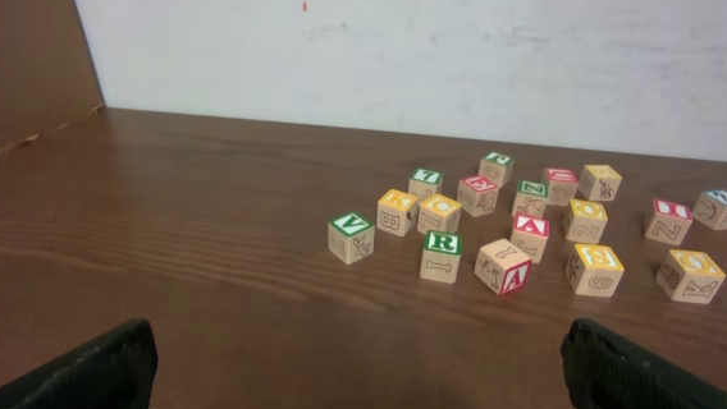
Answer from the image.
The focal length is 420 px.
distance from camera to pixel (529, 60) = 54 centimetres
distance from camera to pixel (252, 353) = 29 centimetres
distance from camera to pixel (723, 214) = 42 centimetres
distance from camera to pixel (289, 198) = 45 centimetres
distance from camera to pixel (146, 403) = 9 centimetres
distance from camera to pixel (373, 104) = 61 centimetres
